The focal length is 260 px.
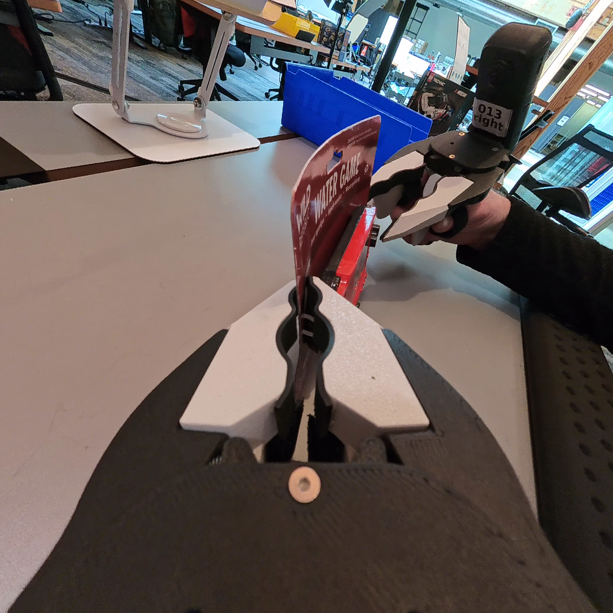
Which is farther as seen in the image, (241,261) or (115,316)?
(241,261)

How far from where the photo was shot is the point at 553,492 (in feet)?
0.622

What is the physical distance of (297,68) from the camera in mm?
527

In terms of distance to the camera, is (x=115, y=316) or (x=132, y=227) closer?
(x=115, y=316)

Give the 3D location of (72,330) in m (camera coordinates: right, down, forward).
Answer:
(-0.154, 0.016, 0.170)

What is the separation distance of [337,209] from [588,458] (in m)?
0.280

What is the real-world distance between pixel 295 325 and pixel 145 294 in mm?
159

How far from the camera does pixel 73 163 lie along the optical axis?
27.8cm

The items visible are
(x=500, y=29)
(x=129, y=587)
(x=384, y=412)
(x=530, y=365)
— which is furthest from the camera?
(x=530, y=365)

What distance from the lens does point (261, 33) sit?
1.725m

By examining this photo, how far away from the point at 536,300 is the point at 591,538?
0.907ft

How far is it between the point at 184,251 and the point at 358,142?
0.178 metres

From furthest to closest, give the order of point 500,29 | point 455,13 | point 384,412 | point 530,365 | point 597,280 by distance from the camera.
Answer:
1. point 455,13
2. point 597,280
3. point 530,365
4. point 500,29
5. point 384,412

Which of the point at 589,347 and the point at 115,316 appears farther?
the point at 589,347

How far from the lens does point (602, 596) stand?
0.480 feet

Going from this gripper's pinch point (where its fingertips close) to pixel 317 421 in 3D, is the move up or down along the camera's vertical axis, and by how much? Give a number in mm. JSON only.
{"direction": "down", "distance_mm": 96}

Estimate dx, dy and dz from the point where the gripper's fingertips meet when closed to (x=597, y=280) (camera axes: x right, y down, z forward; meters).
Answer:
(0.349, -0.016, 0.157)

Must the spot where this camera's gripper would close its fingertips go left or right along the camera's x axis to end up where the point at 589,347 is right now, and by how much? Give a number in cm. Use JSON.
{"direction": "right", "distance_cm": 35.1}

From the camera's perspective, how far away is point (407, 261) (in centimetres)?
36.0

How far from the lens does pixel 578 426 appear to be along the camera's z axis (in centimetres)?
22.8

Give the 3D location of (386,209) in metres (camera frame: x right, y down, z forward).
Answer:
(0.094, -0.113, 0.300)

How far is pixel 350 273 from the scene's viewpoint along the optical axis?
0.511 feet

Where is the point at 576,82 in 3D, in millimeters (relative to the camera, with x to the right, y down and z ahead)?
(2765, -2292, 2632)

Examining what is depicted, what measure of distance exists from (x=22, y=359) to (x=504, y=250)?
0.464 meters

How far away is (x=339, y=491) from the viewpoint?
0.048m

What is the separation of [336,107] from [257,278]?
0.442 m

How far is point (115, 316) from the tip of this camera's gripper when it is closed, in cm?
14.3
